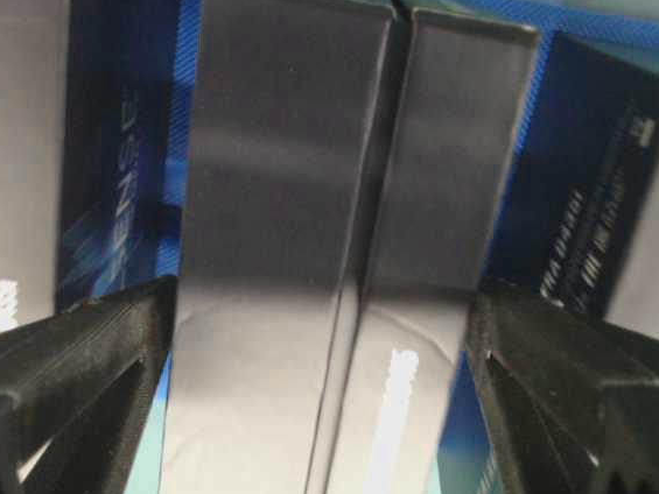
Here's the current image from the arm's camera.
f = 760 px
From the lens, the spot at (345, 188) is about 4.9 inches away.
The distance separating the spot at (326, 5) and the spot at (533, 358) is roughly 2.5 inches.
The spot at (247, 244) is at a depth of 5.1 inches.
